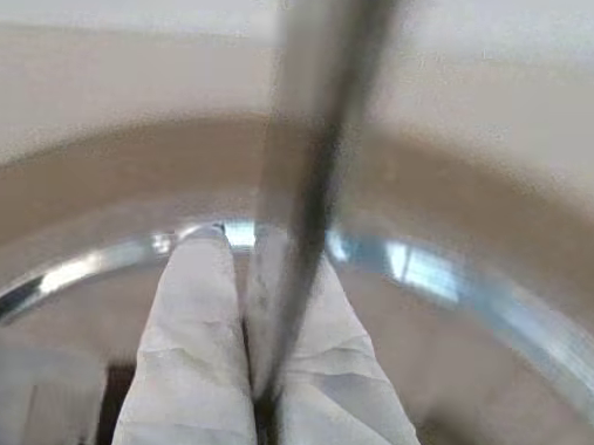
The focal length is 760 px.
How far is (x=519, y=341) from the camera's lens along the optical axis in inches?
9.48

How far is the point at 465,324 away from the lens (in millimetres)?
242

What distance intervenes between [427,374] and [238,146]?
9.6 centimetres

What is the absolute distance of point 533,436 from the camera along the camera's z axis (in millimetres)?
227

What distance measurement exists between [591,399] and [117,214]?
152 mm

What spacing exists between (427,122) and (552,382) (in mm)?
98

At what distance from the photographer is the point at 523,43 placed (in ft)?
0.980

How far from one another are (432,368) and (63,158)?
136mm

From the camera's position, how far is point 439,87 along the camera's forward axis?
0.288m

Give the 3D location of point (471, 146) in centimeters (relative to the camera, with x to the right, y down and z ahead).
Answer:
(5.8, -2.5, 27.6)

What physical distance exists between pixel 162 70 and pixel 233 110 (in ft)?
0.102

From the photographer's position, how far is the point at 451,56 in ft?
0.969

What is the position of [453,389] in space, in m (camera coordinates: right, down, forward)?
(0.045, 0.050, 0.231)

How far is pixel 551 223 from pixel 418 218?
4.4 cm

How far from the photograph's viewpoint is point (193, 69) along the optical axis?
27.7 centimetres

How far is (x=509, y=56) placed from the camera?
0.978 feet

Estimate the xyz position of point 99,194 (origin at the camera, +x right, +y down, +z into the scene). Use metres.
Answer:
(-0.064, -0.009, 0.242)

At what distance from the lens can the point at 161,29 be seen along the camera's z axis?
0.933ft
